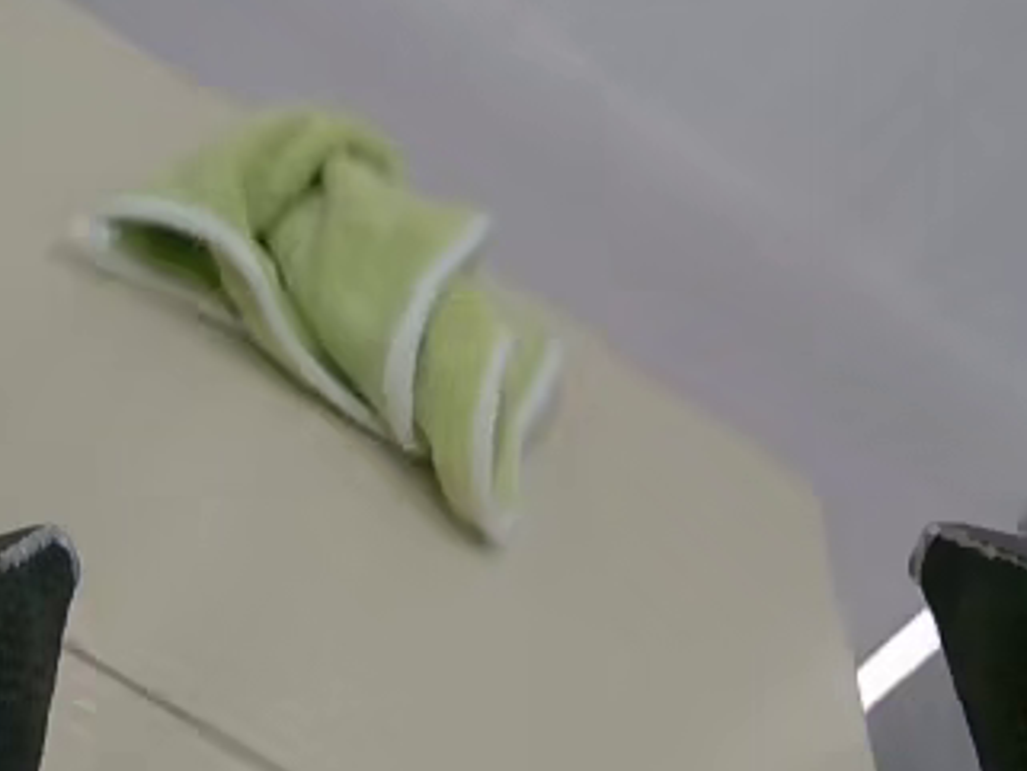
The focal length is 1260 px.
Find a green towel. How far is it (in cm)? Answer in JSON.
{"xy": [292, 235], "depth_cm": 47.6}
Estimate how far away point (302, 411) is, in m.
0.476
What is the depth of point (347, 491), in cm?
45.7
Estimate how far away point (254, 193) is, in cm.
47.9
